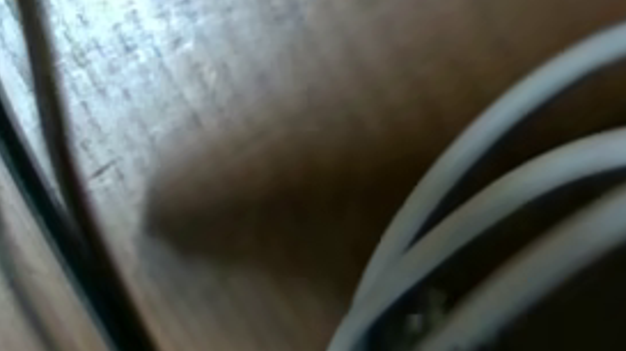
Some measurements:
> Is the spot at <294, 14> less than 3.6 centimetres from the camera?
No.
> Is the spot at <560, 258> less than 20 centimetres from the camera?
Yes.
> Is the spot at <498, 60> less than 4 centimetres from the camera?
No.
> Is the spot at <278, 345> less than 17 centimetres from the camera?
Yes.
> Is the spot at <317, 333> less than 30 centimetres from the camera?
Yes.
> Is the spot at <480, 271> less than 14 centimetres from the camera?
Yes.
